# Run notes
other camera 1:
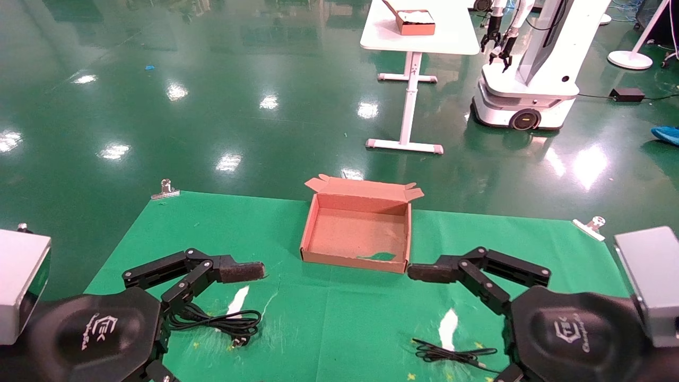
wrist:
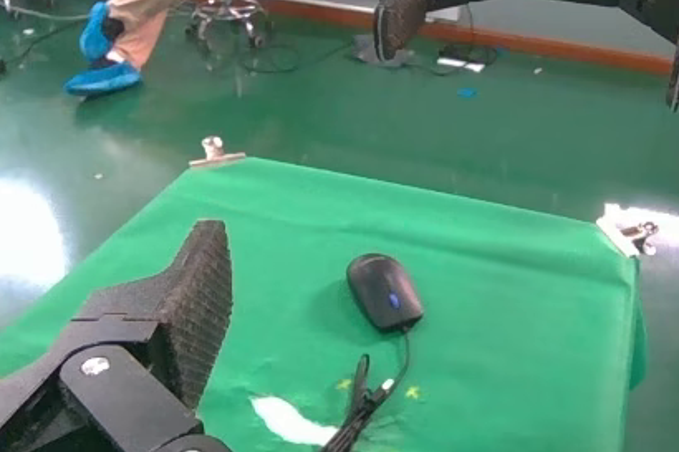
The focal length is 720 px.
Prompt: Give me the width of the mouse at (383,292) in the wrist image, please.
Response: Approx. 0.06 meters.

